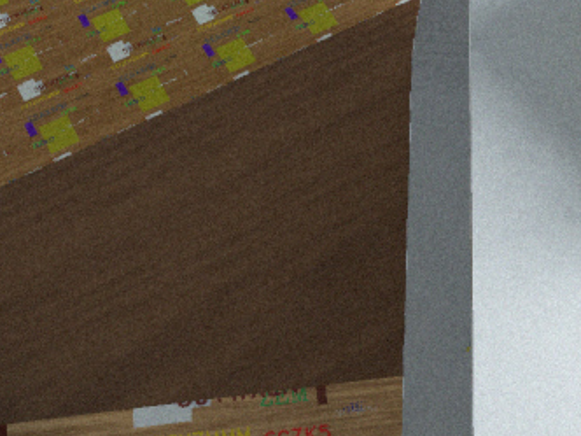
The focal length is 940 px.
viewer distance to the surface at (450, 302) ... 63.6 cm.
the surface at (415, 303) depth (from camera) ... 63.6 cm.
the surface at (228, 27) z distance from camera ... 177.5 cm.
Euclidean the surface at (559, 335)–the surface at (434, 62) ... 44.2 cm.
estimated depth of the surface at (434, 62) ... 71.9 cm.
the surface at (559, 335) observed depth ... 30.7 cm.
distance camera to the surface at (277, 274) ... 65.5 cm.
